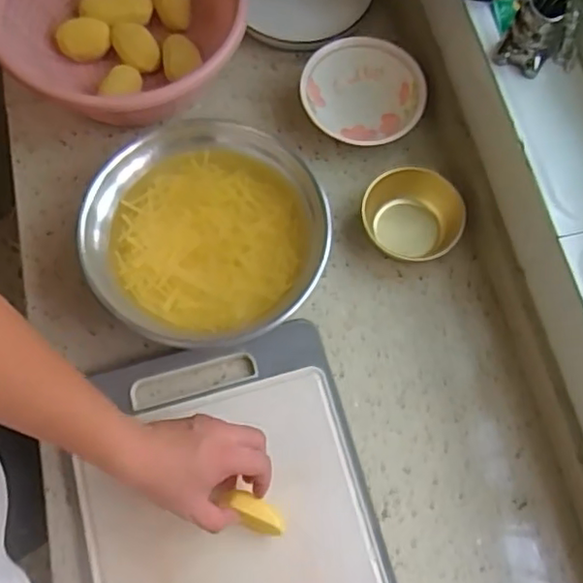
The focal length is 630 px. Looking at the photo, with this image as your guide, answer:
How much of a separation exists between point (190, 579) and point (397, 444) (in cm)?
24.6

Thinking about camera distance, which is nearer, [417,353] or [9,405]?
[9,405]

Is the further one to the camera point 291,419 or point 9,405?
point 291,419

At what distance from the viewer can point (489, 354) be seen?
0.68 metres

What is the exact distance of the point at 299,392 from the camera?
0.67 m

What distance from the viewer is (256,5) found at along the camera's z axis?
2.886 feet

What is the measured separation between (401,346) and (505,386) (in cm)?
12.0

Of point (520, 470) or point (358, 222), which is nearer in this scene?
point (520, 470)

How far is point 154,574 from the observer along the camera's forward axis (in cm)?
61.4

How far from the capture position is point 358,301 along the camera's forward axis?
717mm

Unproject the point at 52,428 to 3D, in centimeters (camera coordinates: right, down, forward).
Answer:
(-17.9, 10.3, 47.7)

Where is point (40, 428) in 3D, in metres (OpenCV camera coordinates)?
(-0.188, 0.103, 0.475)

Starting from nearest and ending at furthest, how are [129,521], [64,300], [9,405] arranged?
[9,405]
[129,521]
[64,300]

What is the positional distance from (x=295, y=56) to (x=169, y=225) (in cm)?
30.6

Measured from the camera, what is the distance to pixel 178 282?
26.50 inches

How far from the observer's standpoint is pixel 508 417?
66.3 cm

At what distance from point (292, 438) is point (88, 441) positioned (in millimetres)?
233

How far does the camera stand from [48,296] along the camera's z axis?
0.71 meters

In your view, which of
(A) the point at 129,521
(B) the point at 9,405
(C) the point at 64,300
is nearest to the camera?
(B) the point at 9,405

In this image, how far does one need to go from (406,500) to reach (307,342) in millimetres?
194

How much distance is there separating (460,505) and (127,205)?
47.8cm

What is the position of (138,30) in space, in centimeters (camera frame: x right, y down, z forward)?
(-19.2, -32.8, 79.6)

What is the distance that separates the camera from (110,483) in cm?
65.1
